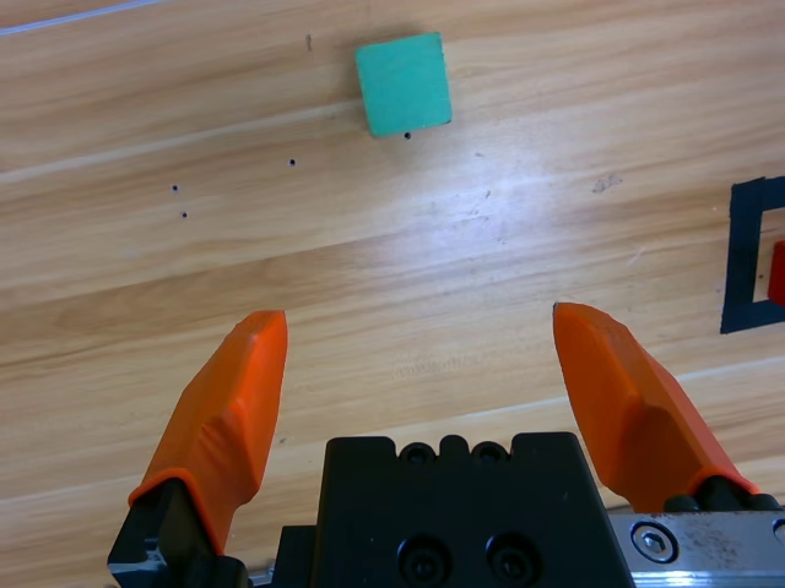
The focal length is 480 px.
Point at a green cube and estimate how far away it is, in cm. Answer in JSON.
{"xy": [401, 72], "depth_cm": 22.2}
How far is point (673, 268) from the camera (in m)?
0.309
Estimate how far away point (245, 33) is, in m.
0.249
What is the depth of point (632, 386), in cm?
9.6
